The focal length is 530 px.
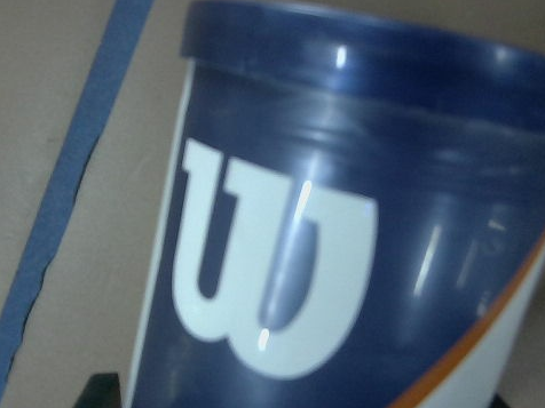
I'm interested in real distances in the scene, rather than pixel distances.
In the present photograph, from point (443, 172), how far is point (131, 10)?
94mm

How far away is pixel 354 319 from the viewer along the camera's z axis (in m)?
0.119

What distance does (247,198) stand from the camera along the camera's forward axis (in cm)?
12.4

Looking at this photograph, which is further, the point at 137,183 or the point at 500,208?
the point at 137,183

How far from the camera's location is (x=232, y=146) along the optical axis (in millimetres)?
127

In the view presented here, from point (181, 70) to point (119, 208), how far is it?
1.79 inches

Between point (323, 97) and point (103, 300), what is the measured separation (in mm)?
97

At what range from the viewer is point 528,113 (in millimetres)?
130

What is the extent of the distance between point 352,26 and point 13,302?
0.134 m

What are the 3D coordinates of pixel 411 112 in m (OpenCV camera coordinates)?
(0.030, -0.020, 0.115)

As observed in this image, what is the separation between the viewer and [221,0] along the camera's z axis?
139 mm

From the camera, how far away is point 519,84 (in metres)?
0.130

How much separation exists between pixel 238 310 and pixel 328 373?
0.96 inches

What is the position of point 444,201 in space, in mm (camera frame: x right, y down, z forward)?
(38, -1, 120)

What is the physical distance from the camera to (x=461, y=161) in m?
0.120

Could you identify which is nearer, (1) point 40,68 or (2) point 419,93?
(2) point 419,93

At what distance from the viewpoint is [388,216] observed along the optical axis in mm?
118

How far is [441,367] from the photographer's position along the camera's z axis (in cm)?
12.9

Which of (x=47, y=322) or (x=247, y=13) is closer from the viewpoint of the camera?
(x=247, y=13)

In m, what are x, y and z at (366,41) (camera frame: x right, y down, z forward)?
(0.021, -0.036, 0.120)
